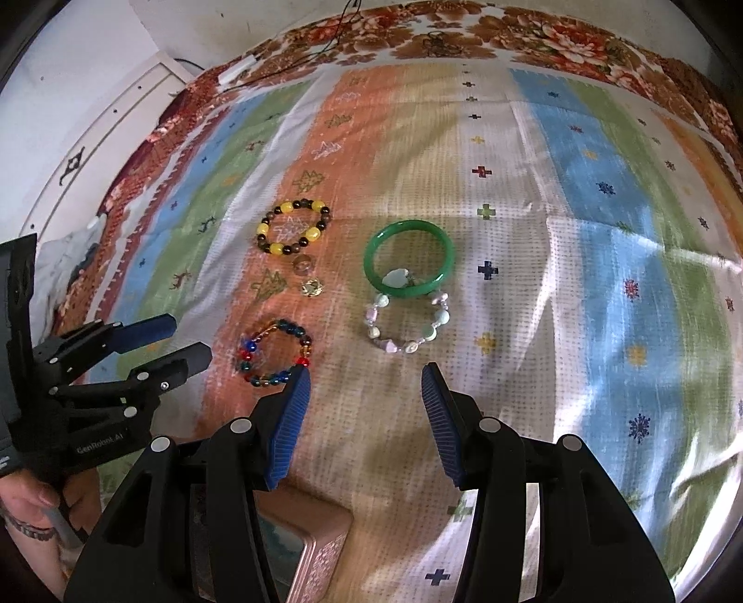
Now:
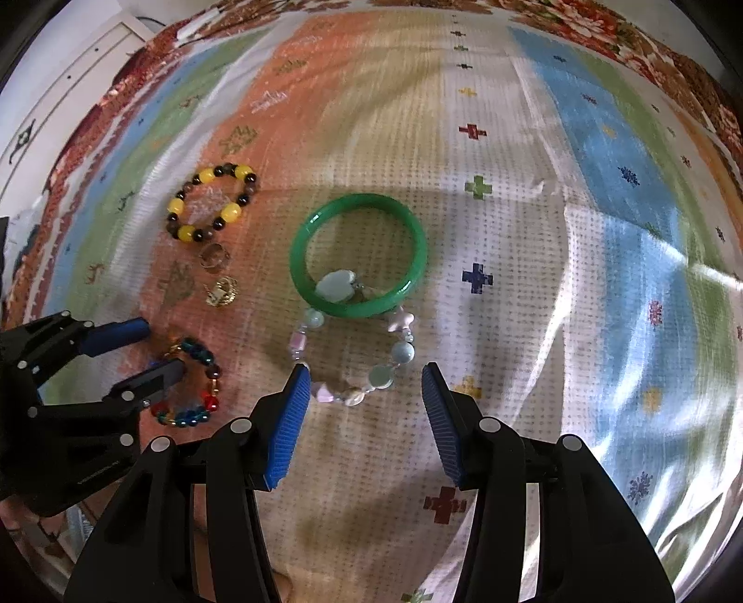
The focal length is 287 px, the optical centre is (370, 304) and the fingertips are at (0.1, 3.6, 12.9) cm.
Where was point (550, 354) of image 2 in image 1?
[542, 317]
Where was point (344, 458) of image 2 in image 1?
[403, 394]
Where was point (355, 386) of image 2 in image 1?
[411, 340]
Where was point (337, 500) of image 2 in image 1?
[398, 428]
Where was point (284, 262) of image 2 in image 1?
[358, 267]
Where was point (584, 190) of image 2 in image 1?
[564, 205]
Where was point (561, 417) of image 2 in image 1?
[554, 357]
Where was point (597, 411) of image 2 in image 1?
[587, 359]
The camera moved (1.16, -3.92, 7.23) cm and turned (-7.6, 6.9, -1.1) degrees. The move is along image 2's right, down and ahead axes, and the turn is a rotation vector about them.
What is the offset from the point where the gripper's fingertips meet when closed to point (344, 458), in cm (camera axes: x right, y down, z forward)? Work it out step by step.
Match in image 1: (403, 394)
Lens distortion: too large to triangulate
Estimated depth ≈ 12.3 cm
Right of the camera ≈ -1.2 cm
Down from the camera ≈ 7.5 cm
From the fingertips = (right, down, depth) - fingertips = (-1.2, 7.5, 12.3) - (0.1, 3.6, 12.9) = (-1.3, 3.9, -0.6) cm
Between the fingers? no
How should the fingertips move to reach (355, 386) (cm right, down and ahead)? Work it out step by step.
Match in image 1: (411, 340)
Lens distortion: small
With the camera's turn undone = (411, 340) rotated by (7.6, -6.9, 1.1) degrees = (376, 302)
Disparity in y = 302 - 386 = -84 px
Pixels from centre = 302 - 304 = -2 px
Depth = (focal length · move down - pixels from centre · move ahead) / disparity = (287 · (-3.92) - (-2) · 7.23) / (-84) = (-1125.04 - (-14.46)) / (-84) = -1110.58 / (-84) = 13.2 cm
Right of the camera ≈ -0.7 cm
Down from the camera ≈ 4.0 cm
From the fingertips = (right, down, depth) - fingertips = (-0.7, 4.0, 13.2) - (0.1, 3.6, 12.9) = (-0.8, 0.4, 0.3) cm
Between the fingers? yes
